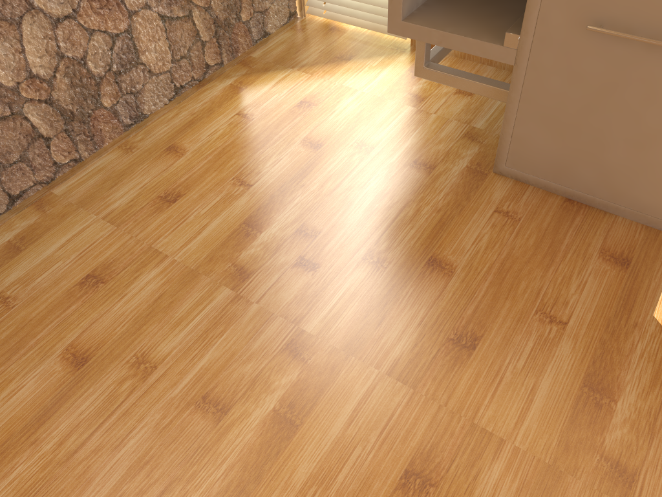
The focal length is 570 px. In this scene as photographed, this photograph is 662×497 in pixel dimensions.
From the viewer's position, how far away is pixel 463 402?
1059 millimetres

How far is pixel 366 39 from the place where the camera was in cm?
203

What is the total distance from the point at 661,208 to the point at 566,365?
0.47 m

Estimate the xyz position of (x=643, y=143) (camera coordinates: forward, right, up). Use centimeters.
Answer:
(122, 67, 22)

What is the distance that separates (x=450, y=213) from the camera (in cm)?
140

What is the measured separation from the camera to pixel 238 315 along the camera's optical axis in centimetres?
122

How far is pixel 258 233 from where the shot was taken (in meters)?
1.39

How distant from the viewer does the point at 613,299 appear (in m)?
1.20

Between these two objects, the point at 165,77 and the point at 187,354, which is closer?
the point at 187,354

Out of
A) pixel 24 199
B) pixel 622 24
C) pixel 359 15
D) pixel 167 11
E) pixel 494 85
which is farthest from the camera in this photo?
pixel 359 15

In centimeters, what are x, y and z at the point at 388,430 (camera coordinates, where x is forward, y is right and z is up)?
(103, 10, -33)

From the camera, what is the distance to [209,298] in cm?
126

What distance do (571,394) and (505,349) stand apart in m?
0.14

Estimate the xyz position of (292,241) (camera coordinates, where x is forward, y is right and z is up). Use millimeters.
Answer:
(1366, -92, 18)

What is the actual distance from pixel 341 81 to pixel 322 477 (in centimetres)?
128

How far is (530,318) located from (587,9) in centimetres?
62

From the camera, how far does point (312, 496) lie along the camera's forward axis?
3.14 ft

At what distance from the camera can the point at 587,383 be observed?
1.07 m

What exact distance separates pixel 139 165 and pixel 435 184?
81 centimetres

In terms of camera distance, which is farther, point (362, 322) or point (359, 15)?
point (359, 15)

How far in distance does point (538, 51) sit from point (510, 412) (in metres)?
0.75

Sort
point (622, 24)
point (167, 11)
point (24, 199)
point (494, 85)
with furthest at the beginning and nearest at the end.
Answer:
point (167, 11) → point (24, 199) → point (494, 85) → point (622, 24)

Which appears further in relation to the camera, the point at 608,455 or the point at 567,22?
the point at 567,22
